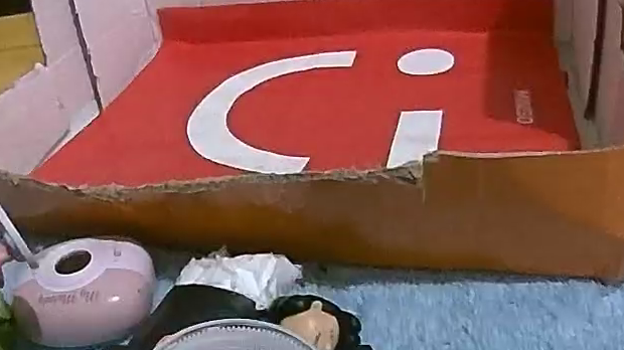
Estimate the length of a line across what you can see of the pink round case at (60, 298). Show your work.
Physical span ≈ 4.0 cm
Endpoints: (47, 348), (78, 239)
Span in pixels = √((78 − 47)² + (348 − 239)²) = 113 px
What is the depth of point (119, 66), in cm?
37.8
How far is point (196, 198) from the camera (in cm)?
19.6
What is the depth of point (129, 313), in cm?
20.2
